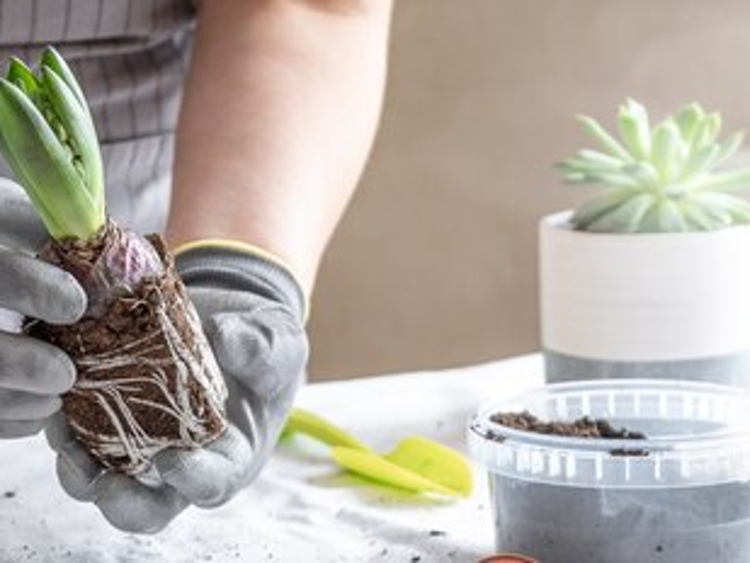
Tell me the distance between the camera and the white ceramic pot.
A) 5.1 feet
B) 1.1 feet
C) 0.5 feet
D) 2.4 feet

A

Tell me the distance between the camera and the green plastic scoop at column 391, row 467.
A) 9.0 feet
B) 2.6 feet
C) 4.8 feet

C

Tell me the distance between the camera and the spot at pixel column 209, row 455.
A) 1.9 feet
B) 2.8 feet
C) 4.3 feet
D) 6.6 feet

C

